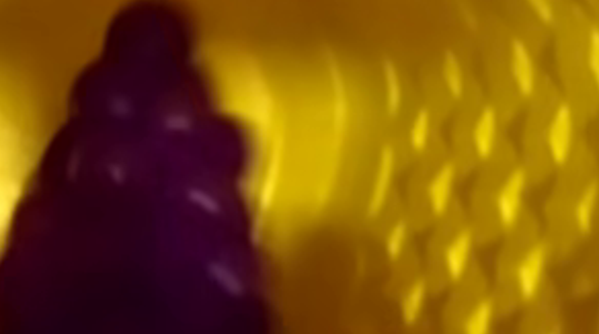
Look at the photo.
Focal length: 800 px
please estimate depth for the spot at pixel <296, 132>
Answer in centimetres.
21.9

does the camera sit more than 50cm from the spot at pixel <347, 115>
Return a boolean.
false

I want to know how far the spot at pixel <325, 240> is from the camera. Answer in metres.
0.219

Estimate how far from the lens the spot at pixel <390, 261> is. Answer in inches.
8.1

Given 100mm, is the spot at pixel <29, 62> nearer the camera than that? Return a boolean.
false

